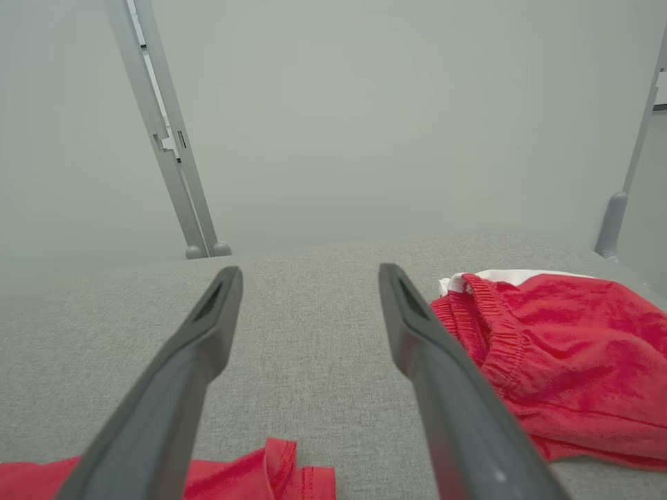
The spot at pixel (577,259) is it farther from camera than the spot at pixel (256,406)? Yes.
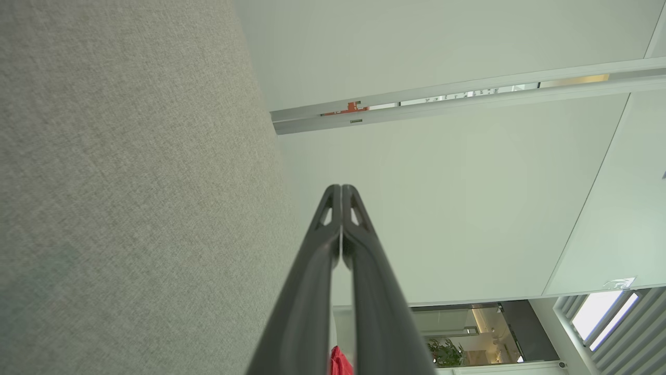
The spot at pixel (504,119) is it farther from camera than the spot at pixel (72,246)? Yes.
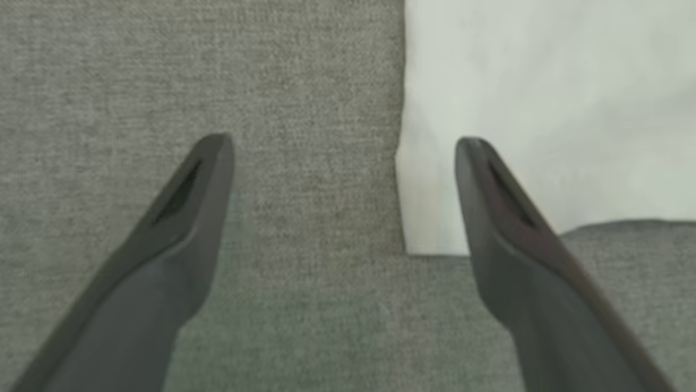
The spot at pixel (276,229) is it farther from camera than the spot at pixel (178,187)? Yes.
